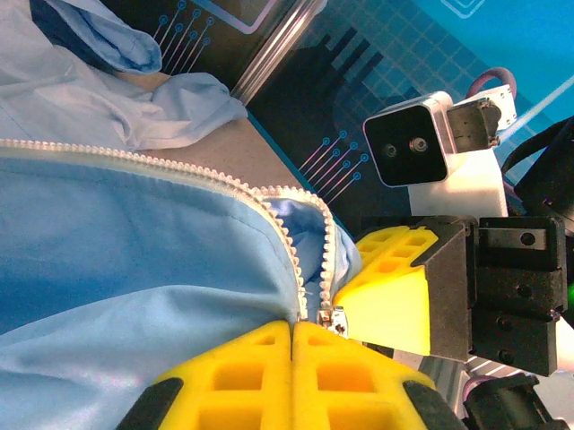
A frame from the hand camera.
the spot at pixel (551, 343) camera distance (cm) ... 14.7
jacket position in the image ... (108, 260)
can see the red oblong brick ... NO.
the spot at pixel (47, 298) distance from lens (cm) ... 13.2
